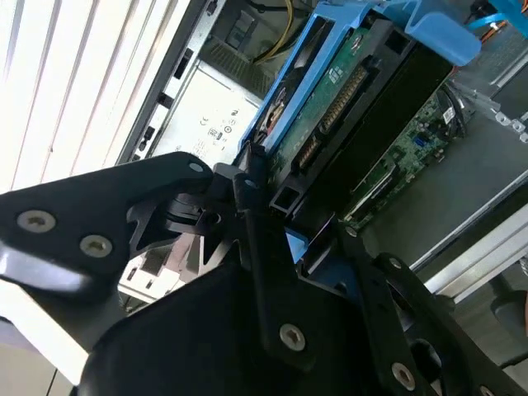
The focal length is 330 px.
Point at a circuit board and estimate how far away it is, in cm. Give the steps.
Pixel: (347, 58)
Opposite edges: (269, 182), (366, 29)
Apparent size = sqrt((366 - 269)**2 + (182 - 29)**2) = 181 px
Real size ~ 6.5 cm
Depth = focal length * real size / apparent size = 330 * 6.5 / 181 = 11.9 cm
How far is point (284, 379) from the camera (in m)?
0.061
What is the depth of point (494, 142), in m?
0.380
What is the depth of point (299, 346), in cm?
6.4
